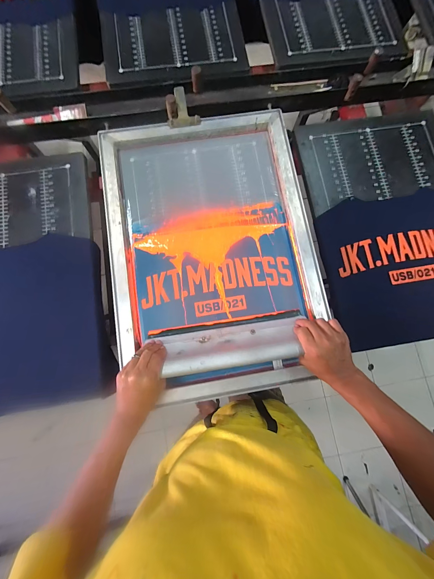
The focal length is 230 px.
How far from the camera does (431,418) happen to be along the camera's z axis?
123.9cm

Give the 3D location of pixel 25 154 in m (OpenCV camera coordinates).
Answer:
(-0.488, -0.344, 0.586)

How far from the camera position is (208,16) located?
2.160ft

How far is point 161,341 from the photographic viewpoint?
1.545ft

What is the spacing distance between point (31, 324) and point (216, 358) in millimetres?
566

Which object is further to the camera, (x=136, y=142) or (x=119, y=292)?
(x=136, y=142)

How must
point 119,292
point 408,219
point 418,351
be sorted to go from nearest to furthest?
point 119,292, point 408,219, point 418,351

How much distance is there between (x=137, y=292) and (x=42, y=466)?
5.066ft

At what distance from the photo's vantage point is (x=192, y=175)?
0.581 meters

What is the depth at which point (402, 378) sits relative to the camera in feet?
4.483

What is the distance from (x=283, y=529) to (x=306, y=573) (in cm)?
3.5

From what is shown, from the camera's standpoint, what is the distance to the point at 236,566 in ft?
0.608

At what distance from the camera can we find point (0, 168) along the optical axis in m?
0.573

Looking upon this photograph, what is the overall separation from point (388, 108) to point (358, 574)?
113.9 centimetres

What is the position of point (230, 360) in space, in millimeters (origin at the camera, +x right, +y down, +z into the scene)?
(25, 128, 412)

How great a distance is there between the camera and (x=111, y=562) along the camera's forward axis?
8.07 inches

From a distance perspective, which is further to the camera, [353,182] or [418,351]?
[418,351]

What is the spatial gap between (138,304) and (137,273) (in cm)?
7.2

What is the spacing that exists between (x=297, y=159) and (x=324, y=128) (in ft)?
0.366

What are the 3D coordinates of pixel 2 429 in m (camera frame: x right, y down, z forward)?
(-1.156, 0.755, 1.236)

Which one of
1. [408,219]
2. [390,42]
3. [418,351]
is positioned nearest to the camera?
[408,219]

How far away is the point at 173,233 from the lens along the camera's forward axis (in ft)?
1.833

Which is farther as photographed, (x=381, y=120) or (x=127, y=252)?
(x=381, y=120)
